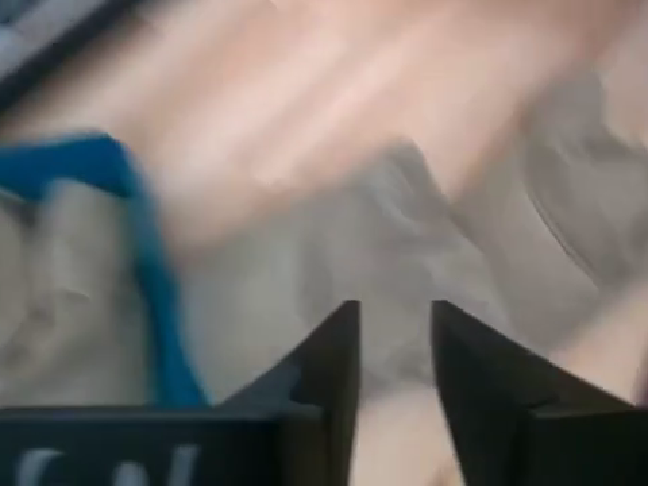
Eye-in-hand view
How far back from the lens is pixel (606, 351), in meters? Its depth is about 0.331 m.
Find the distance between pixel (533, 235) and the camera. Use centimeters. Pixel (533, 235) sits about 28.7 cm away.
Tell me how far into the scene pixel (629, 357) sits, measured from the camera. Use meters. I'd say 0.332 m.
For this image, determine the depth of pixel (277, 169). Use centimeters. The depth is 32.3 cm.
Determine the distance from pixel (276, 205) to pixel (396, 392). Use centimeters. roughly 16.1 cm
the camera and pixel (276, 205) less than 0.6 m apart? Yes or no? Yes
